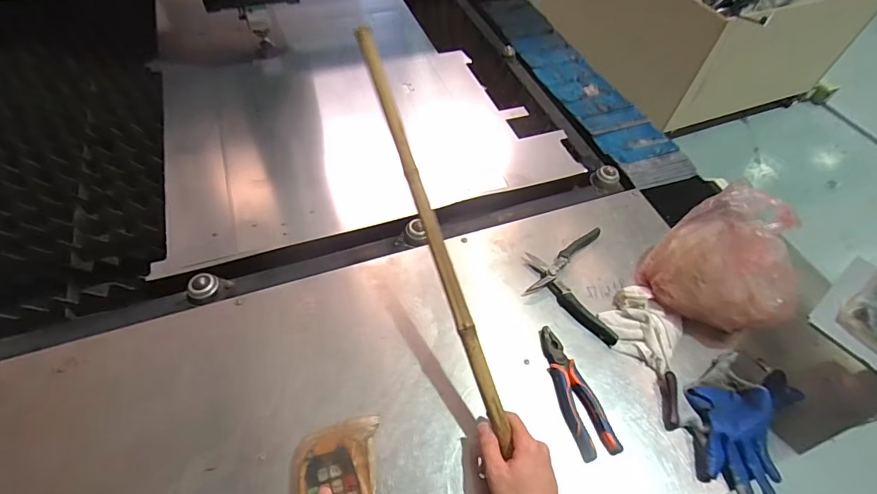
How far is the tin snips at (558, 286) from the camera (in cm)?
75.3
